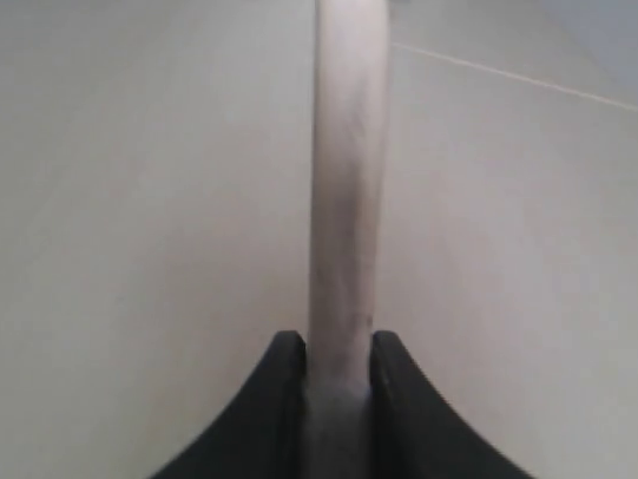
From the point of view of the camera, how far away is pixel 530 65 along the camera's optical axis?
0.698 m

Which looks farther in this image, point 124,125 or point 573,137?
point 573,137

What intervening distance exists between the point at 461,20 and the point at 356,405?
2.610 ft

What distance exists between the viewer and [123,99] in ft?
1.334

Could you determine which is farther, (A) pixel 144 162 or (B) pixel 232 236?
(A) pixel 144 162

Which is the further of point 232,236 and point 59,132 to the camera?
point 59,132

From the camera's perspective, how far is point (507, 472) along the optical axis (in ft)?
0.237

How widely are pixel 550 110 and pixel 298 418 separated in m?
0.574

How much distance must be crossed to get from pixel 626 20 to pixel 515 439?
26.17 inches

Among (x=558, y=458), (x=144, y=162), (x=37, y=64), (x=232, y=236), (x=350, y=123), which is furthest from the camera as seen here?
(x=37, y=64)

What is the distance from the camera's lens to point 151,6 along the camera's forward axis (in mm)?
560

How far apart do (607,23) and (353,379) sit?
837mm

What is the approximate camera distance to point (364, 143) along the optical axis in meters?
0.078

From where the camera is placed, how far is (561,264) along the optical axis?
37.1 centimetres

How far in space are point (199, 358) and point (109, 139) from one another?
0.584 feet

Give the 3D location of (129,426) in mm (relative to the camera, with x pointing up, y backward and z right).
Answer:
(-68, -220, -69)

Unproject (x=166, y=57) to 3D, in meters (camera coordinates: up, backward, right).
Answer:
(0.150, -0.478, -0.125)

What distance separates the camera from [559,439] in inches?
10.26

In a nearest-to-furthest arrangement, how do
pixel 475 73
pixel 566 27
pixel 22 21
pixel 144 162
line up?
pixel 144 162
pixel 22 21
pixel 475 73
pixel 566 27

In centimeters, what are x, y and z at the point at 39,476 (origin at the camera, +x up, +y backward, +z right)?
(-7.7, -19.9, -9.2)

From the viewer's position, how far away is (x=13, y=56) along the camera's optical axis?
16.49 inches

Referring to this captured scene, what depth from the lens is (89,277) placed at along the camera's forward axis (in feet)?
0.892

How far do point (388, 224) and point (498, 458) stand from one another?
288 mm
